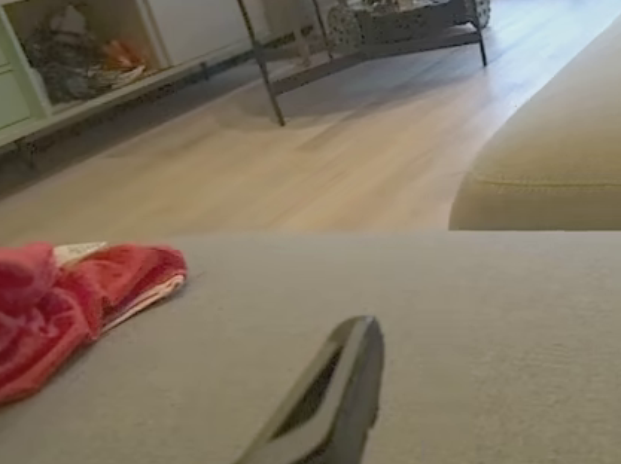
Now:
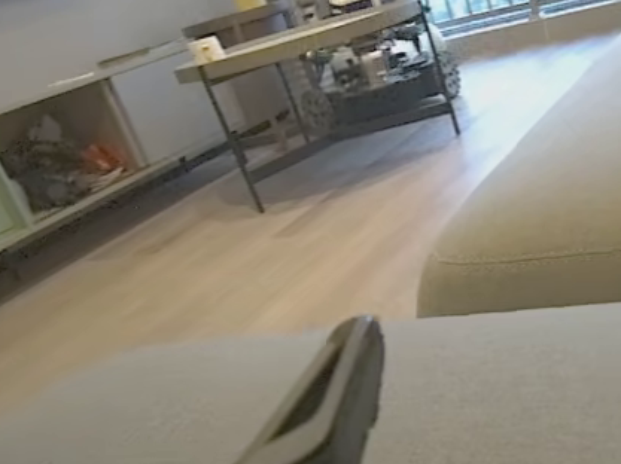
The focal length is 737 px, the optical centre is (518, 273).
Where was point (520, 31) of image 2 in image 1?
out of view
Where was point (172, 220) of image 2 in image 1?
[190, 125]
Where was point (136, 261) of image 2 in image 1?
[153, 161]
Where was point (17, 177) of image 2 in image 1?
[37, 66]
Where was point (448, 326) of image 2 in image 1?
[493, 234]
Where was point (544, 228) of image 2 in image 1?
[584, 154]
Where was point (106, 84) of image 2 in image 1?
out of view
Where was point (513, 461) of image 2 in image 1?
[562, 355]
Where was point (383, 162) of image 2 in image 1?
[407, 86]
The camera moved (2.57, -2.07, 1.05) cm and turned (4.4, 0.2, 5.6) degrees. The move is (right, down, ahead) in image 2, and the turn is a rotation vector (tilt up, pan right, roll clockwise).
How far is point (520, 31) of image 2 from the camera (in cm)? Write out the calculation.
Match in image 1: out of view, so can't triangulate
Estimated depth ~ 397.3 cm
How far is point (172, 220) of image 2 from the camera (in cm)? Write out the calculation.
Match in image 1: (190, 125)
Lens distortion: small
Without the rotation = (190, 125) rotated by (-4.4, -0.2, -5.6) degrees = (180, 215)
Disparity in x = 180 - 172 = 8 px, too small to triangulate
Estimated depth ~ 245.8 cm
